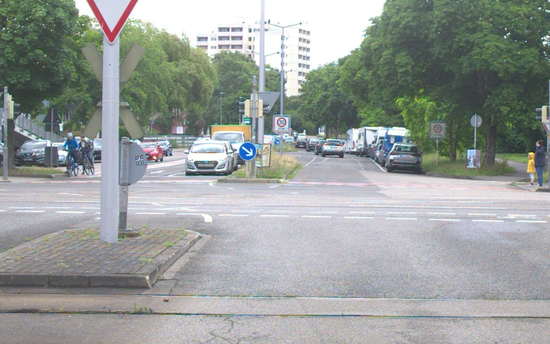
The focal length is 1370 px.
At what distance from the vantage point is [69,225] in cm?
2057

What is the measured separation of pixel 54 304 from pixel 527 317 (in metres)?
4.24

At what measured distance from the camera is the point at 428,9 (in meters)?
67.0

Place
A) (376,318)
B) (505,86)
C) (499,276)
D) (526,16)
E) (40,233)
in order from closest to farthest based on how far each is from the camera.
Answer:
1. (376,318)
2. (499,276)
3. (40,233)
4. (526,16)
5. (505,86)

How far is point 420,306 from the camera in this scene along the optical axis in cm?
1290

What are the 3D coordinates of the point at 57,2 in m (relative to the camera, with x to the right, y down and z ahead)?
(-8.02, -6.23, 50.73)

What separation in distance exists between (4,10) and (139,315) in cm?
4183

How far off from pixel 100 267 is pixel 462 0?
51.8m

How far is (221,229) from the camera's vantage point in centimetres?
2022

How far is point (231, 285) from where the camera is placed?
45.9 ft

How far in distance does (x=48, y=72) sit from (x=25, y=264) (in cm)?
3817

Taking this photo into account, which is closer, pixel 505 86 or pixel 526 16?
pixel 526 16

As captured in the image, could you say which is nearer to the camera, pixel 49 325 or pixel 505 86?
pixel 49 325

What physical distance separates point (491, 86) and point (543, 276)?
53.9m

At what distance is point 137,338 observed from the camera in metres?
10.4

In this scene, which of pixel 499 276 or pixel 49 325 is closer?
pixel 49 325

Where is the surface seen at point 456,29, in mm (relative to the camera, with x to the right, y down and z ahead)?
(8615, -6697, 64940)

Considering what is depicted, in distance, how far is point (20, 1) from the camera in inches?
2021

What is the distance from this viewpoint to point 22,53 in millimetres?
50536

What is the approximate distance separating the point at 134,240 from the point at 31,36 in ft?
113

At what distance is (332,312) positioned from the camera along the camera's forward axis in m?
12.1

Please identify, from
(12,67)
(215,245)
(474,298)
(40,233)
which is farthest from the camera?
(12,67)

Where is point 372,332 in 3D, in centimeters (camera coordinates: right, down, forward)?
(77, 126, 1083)
